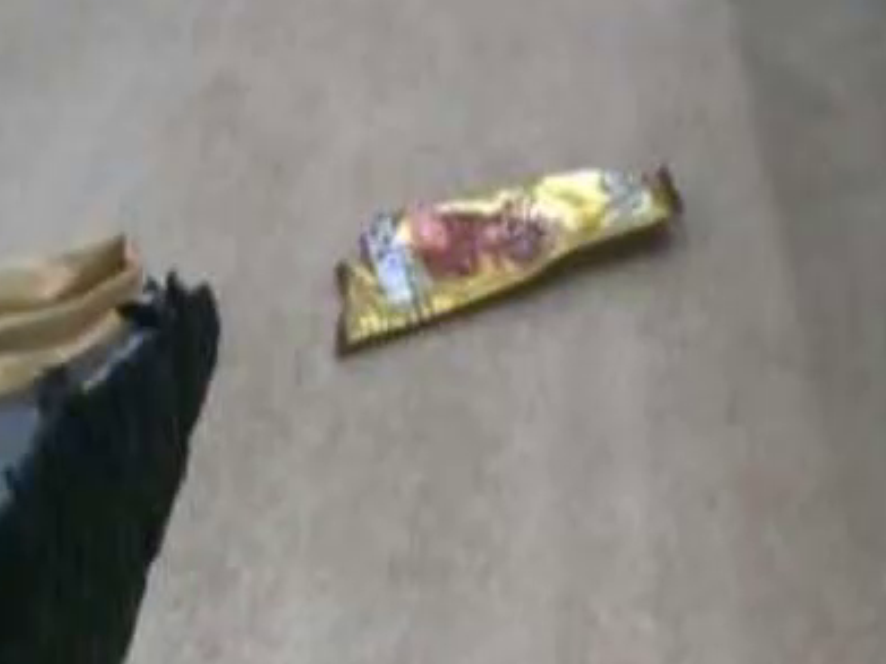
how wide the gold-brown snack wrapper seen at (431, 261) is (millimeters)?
Roughly 61 mm.

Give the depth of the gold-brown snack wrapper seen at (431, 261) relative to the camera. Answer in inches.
Roughly 25.4 in.

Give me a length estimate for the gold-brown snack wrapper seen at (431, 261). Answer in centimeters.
Roughly 19.9 cm.

